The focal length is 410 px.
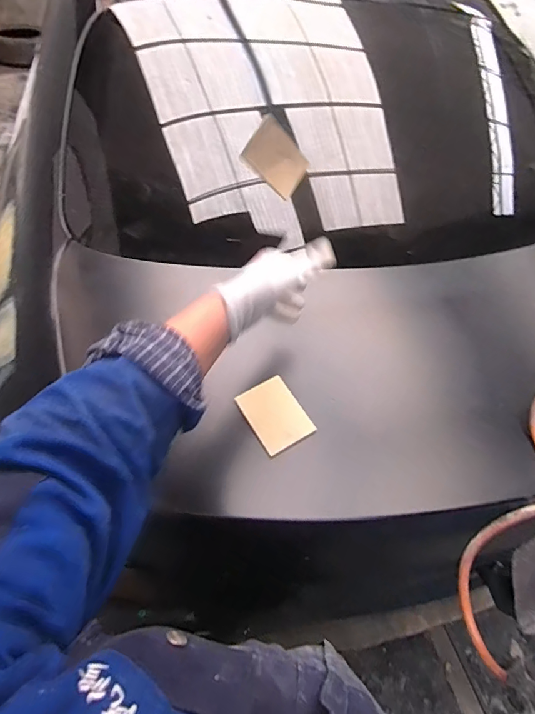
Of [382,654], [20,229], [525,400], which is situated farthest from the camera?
[382,654]

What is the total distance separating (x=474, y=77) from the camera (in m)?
2.136

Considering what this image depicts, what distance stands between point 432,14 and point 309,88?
2.310 ft

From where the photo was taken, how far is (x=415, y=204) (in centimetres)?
249.4

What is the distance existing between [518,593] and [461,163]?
2.448 metres

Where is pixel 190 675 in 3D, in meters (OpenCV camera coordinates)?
(-0.045, 0.188, 0.244)

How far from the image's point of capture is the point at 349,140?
222.8cm

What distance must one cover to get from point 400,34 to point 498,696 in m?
2.998

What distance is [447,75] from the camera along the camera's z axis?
2236 mm

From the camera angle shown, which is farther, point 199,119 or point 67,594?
point 199,119

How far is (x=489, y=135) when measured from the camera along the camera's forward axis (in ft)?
7.022

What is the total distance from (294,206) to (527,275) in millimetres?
1204

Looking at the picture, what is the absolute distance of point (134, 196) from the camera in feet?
4.676

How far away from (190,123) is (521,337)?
1851 millimetres

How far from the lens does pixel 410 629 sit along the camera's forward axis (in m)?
0.903

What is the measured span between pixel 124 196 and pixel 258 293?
1.175 metres

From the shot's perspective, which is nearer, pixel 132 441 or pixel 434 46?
pixel 132 441

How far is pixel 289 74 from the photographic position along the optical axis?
2.440 meters

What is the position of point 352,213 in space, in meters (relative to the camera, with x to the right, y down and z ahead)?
(0.402, -0.675, 1.946)

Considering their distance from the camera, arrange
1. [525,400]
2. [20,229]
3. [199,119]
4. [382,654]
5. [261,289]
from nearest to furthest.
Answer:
[261,289] → [525,400] → [20,229] → [382,654] → [199,119]

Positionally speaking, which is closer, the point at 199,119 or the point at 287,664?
the point at 287,664

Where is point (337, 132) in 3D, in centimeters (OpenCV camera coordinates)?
(38.7, -124.6, 229.2)

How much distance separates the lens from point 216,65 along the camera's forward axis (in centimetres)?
224.5
